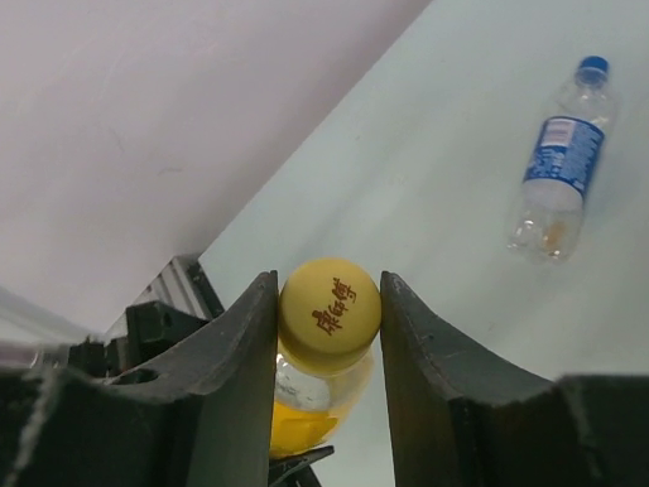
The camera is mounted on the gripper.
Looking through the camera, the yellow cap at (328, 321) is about 5.3 inches away.
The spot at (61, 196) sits 29.5 inches from the camera.
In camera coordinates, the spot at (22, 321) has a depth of 19.2 inches.
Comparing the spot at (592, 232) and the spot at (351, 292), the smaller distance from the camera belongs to the spot at (351, 292).
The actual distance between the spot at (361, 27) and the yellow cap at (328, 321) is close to 31.9 inches.
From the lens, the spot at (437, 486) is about 2.8 inches away.
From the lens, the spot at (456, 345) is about 3.5 inches away.
